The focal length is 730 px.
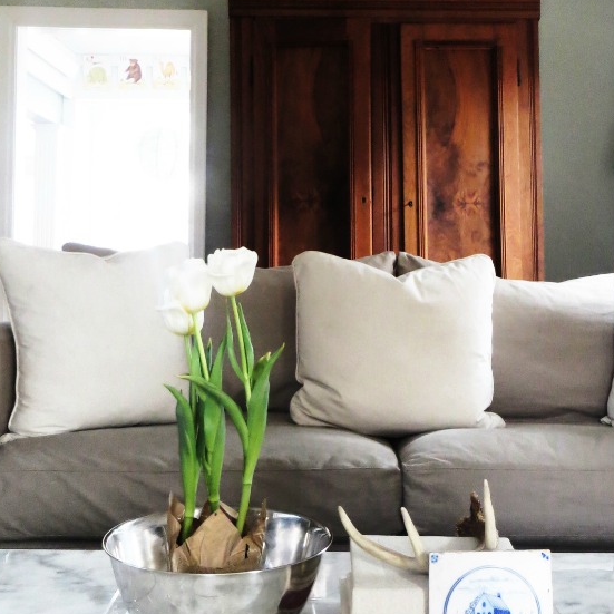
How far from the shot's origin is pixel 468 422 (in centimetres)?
169

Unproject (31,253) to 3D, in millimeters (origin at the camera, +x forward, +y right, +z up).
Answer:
(1734, -654, 127)

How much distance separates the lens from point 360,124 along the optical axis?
10.9 ft

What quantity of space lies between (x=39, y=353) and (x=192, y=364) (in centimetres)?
104

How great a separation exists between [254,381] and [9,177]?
3.45 m

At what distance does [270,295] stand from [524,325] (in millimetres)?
664

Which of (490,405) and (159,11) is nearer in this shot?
(490,405)

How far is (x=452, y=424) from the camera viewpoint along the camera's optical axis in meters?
1.68

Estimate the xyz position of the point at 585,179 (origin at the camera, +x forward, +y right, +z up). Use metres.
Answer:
(3.87, 1.48, 0.67)

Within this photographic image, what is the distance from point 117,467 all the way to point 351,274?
0.70 meters

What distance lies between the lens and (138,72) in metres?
6.14

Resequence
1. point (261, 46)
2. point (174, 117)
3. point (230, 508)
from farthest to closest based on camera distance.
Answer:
point (174, 117) → point (261, 46) → point (230, 508)

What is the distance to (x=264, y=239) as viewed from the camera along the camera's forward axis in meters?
3.33

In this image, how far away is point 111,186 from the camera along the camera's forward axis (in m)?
6.23

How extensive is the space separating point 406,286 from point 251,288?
435 millimetres

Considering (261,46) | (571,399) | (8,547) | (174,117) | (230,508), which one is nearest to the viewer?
(230,508)

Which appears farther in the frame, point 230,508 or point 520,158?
point 520,158

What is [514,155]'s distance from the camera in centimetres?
335

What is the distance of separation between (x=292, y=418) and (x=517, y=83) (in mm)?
2282

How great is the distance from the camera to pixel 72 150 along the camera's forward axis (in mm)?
6119

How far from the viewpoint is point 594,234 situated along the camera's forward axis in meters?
3.86

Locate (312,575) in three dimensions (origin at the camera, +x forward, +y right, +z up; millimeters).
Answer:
(753, 6, -276)

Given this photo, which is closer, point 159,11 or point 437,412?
point 437,412
